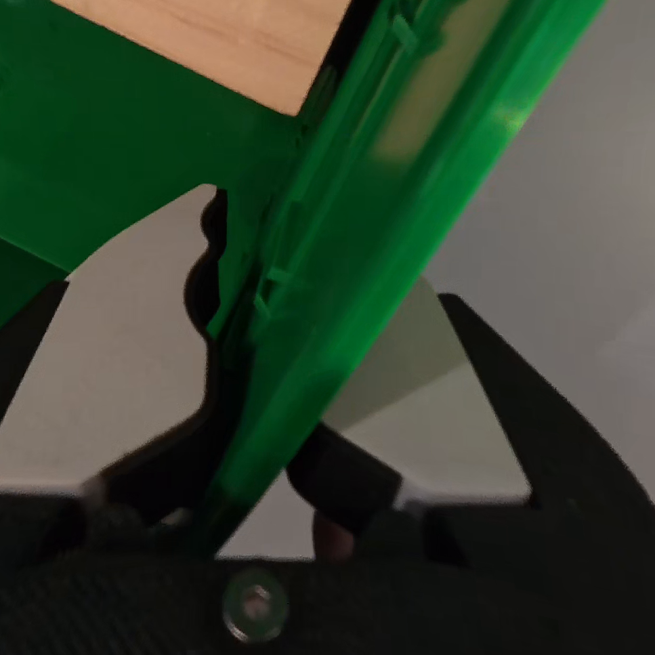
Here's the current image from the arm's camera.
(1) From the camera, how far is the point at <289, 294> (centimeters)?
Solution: Looks like 8.4 centimeters.
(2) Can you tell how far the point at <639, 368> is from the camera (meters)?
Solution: Estimated at 0.183 meters.
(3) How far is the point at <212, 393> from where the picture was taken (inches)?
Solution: It's about 3.0 inches away.
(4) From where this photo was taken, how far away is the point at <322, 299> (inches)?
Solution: It's 2.7 inches away.
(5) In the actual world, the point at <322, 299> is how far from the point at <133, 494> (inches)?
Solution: Best guess: 1.3 inches.
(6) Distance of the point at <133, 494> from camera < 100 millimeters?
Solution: yes
